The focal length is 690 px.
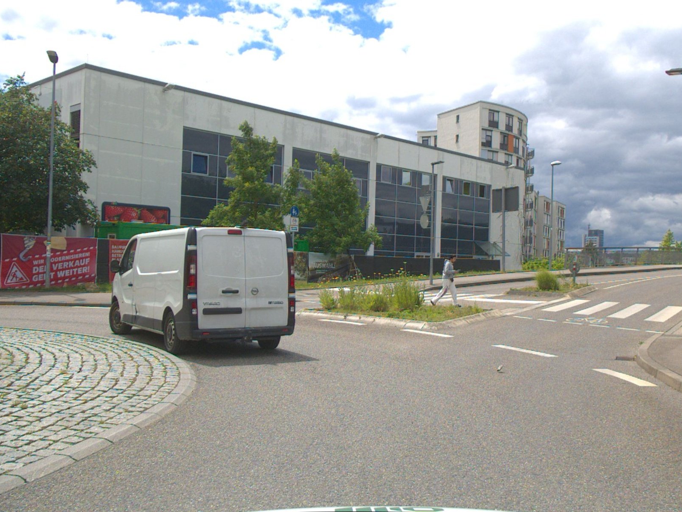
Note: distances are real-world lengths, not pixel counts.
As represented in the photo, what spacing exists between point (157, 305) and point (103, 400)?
473 centimetres

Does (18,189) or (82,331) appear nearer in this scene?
(82,331)

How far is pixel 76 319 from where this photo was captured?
17.3 m

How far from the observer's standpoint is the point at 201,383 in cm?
832

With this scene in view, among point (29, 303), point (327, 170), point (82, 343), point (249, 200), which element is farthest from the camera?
point (327, 170)

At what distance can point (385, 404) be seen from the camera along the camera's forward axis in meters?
7.28

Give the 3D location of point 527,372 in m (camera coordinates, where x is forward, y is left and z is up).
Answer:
(9.51, -2.59, -1.53)

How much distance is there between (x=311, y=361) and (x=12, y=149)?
64.1ft

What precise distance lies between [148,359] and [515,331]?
812 centimetres

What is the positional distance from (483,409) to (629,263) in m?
44.0

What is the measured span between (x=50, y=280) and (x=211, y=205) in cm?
1471

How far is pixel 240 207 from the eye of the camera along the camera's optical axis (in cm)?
3290

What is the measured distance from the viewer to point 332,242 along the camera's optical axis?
1513 inches

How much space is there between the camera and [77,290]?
25388 mm

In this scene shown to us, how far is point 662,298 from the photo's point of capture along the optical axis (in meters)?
22.7

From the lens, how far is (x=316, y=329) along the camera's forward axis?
1515cm

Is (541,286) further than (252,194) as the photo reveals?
No

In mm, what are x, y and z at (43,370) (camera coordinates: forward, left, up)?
(8630, 3697, -1353)

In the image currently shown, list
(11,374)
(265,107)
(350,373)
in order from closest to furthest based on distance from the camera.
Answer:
(11,374) → (350,373) → (265,107)

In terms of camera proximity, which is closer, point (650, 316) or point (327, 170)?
point (650, 316)

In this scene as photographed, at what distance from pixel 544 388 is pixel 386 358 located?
9.77 feet

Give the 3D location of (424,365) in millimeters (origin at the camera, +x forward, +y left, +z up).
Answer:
(9995, -1210, -1520)

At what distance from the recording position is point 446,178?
55.7 m
